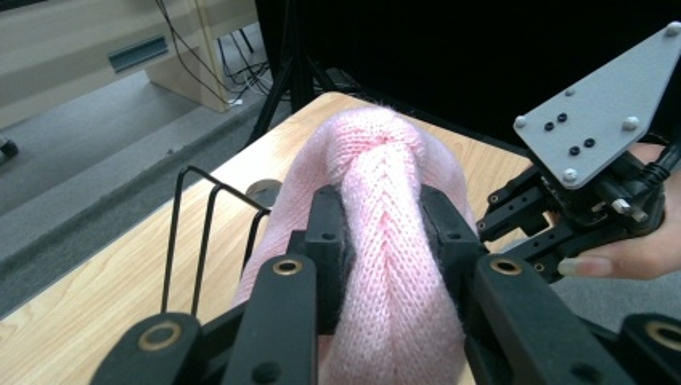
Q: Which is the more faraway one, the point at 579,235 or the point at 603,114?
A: the point at 579,235
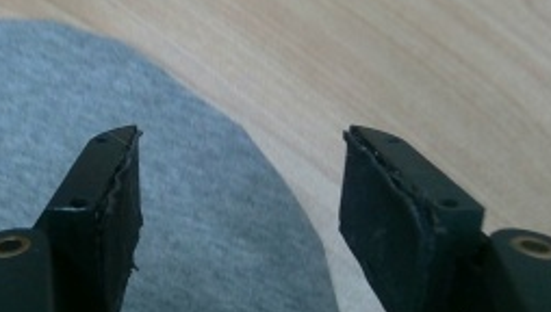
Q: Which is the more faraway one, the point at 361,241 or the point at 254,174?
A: the point at 254,174
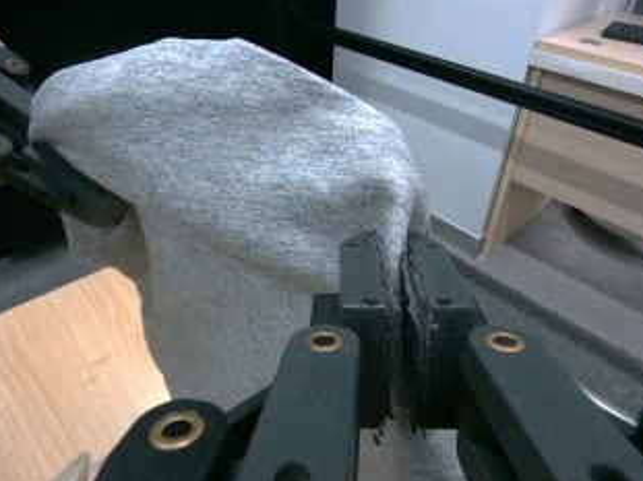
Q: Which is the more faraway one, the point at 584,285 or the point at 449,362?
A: the point at 584,285
